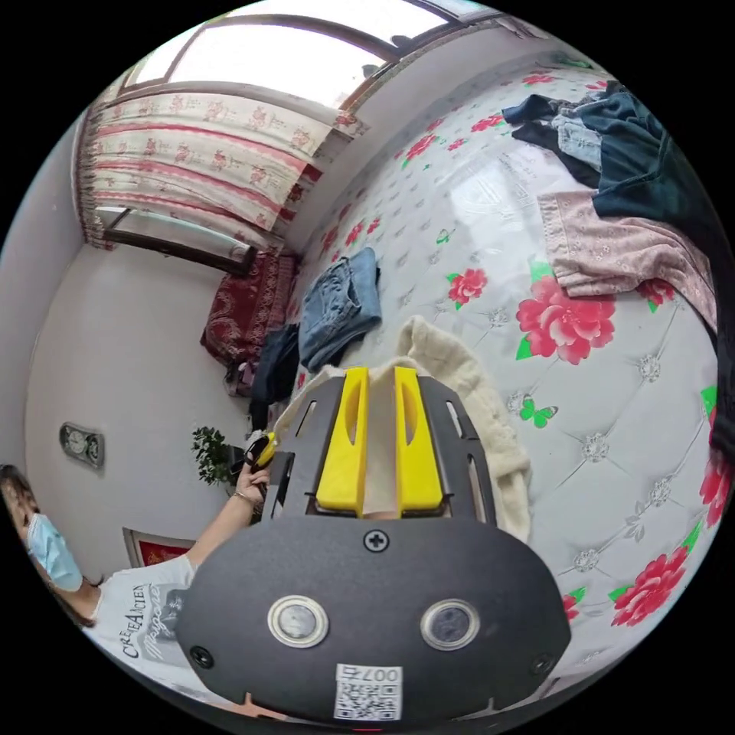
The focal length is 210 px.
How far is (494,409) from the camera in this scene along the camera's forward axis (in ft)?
0.88

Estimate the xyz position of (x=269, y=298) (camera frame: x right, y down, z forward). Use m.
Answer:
(-0.834, -0.655, 1.649)

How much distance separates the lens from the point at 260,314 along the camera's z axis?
1.59m

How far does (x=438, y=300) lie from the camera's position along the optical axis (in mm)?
442

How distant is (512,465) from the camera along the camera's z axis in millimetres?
220

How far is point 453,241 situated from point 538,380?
0.38m

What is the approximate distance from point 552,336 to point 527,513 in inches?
9.80

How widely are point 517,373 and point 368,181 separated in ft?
4.92

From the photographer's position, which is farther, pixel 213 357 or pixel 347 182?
pixel 213 357

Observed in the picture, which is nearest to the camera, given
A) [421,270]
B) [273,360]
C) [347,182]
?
[421,270]

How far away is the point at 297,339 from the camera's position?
1097 millimetres

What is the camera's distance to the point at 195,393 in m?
1.64

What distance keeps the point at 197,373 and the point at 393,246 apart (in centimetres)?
204.9

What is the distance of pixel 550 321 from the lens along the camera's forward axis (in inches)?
9.81

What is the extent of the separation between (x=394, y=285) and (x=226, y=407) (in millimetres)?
1971

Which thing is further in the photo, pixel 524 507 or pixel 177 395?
pixel 177 395

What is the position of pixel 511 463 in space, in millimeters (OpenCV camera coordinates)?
(180, 111, 222)

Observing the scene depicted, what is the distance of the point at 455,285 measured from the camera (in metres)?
0.41

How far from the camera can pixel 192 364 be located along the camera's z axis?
5.451ft

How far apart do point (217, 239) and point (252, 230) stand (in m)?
0.38

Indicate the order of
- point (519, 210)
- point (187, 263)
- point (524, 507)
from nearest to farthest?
point (524, 507), point (519, 210), point (187, 263)

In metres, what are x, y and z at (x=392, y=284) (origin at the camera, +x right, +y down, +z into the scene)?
(0.071, -0.266, 0.594)

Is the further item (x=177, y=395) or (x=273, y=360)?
(x=177, y=395)
